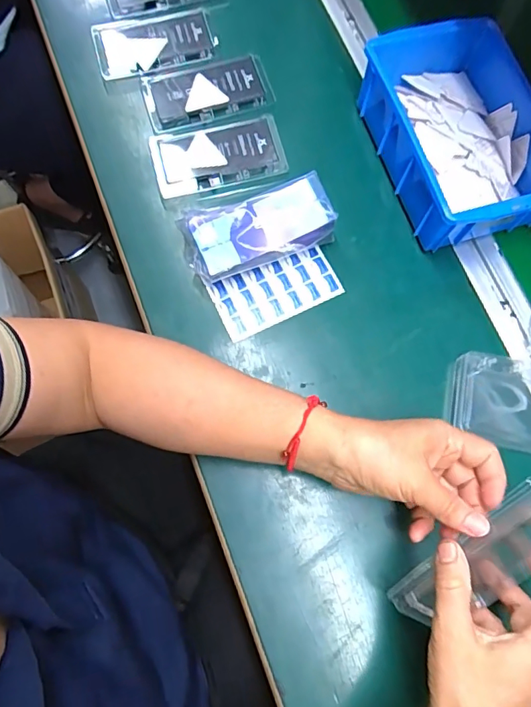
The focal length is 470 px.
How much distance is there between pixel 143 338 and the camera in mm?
385

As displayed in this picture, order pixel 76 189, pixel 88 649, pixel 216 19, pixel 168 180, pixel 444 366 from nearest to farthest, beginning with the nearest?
pixel 88 649, pixel 444 366, pixel 168 180, pixel 216 19, pixel 76 189

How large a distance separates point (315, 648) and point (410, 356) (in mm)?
254

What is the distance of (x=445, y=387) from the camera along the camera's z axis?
0.411m

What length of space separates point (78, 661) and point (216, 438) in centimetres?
16.2

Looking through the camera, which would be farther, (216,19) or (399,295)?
(216,19)

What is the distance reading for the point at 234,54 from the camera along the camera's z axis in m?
0.526

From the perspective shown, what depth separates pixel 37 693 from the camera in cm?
18.9

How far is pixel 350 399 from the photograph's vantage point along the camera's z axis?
0.418m

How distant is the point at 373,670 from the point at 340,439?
19.2 cm

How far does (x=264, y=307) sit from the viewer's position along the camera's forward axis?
0.441 metres

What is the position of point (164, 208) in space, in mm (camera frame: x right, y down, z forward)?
(-99, -140, 474)

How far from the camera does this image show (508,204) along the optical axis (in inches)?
15.73

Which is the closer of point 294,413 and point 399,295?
point 294,413

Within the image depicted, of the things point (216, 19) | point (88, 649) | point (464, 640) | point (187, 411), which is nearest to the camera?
point (88, 649)

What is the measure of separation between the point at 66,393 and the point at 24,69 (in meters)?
0.604

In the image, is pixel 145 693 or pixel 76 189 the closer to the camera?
pixel 145 693

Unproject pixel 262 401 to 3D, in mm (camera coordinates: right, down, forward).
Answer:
(-2, 36, 346)

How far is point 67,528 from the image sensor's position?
0.995ft

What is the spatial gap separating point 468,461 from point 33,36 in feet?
2.701

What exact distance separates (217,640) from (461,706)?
0.274 meters

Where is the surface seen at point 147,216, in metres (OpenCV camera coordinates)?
(-0.116, -0.134, 0.478)

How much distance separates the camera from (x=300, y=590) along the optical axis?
0.371 metres
